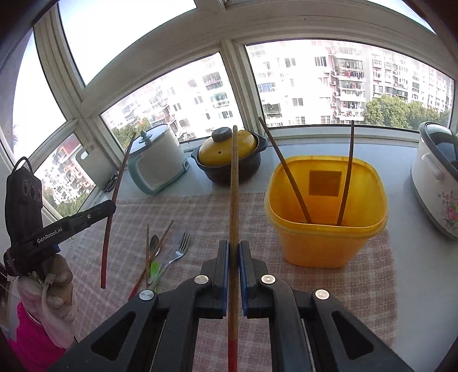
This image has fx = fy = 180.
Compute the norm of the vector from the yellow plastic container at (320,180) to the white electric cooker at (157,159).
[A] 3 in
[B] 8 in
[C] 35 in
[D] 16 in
[D] 16 in
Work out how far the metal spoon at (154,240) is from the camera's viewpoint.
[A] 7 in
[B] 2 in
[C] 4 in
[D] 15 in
[D] 15 in
